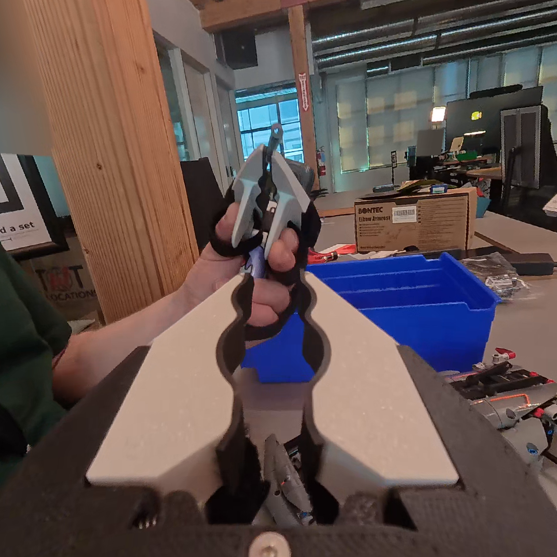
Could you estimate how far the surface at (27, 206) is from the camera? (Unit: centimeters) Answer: 69.1 centimeters
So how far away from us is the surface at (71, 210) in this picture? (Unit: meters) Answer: 0.686 meters
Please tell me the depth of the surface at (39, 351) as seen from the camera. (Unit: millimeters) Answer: 327 millimeters
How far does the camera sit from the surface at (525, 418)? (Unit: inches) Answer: 11.1 inches
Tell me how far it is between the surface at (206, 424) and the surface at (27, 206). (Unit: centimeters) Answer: 79.3 centimeters
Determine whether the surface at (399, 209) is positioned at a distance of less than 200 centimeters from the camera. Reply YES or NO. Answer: YES
